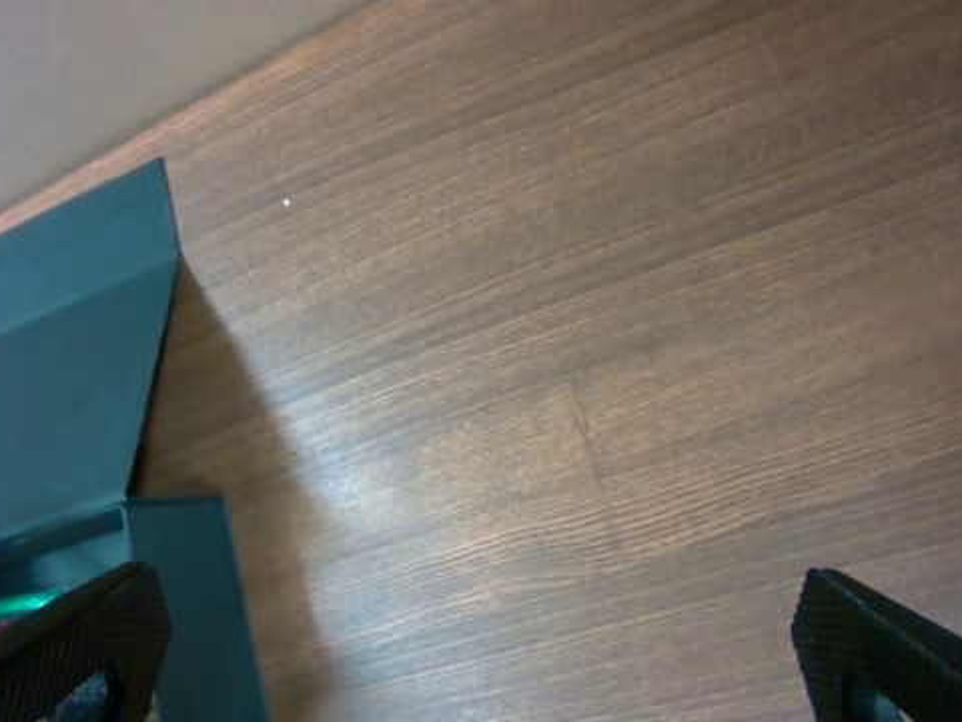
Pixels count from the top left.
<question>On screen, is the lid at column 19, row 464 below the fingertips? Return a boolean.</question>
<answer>False</answer>
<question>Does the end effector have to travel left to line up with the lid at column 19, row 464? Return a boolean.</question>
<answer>True</answer>
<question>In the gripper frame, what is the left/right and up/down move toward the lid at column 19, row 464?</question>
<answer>27.4 cm left, 14.2 cm down</answer>
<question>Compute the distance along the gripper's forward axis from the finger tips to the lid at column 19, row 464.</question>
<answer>24.5 cm</answer>
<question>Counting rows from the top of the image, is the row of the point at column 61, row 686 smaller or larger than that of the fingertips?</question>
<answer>Larger</answer>
